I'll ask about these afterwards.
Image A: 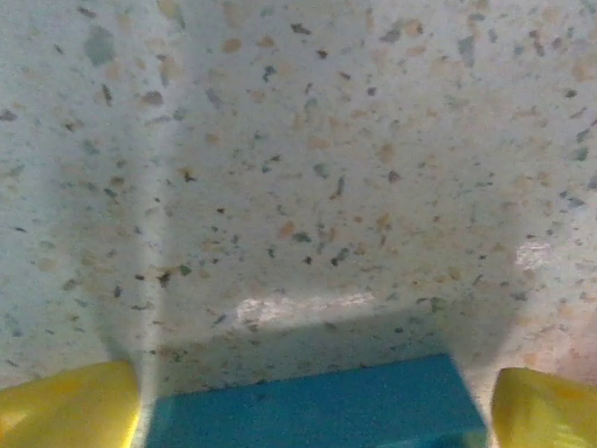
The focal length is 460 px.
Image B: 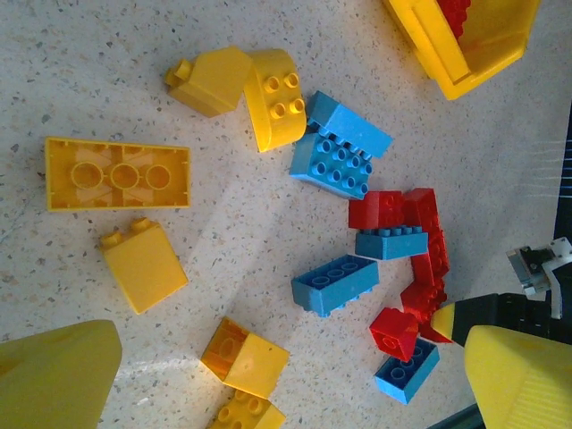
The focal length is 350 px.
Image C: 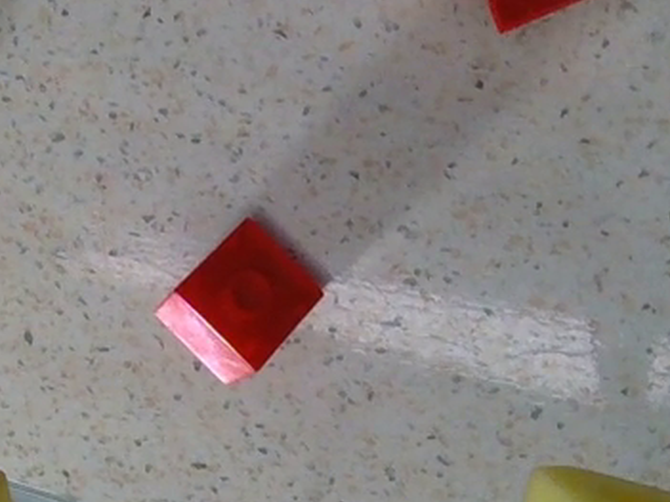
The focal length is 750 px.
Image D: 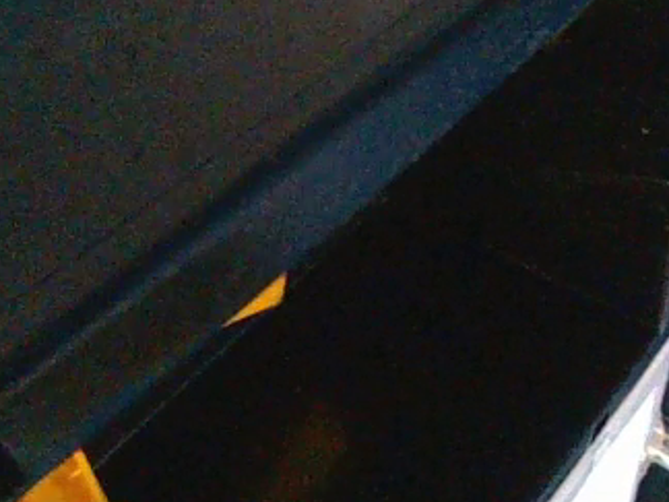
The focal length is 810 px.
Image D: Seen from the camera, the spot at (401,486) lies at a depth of 15.9 cm.
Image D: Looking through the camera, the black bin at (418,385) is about 17.4 cm away.
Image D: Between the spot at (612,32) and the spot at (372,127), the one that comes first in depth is the spot at (372,127).
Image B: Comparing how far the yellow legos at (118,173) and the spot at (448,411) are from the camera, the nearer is the yellow legos at (118,173).
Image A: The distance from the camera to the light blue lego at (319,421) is 8.5 cm.
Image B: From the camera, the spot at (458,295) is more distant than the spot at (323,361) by 13.9 cm.
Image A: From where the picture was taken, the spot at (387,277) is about 8.6 cm away.
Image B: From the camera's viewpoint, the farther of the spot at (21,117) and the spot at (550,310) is the spot at (550,310).
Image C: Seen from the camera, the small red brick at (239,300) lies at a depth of 20.6 cm.
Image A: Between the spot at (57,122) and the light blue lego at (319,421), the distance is 6.8 cm.
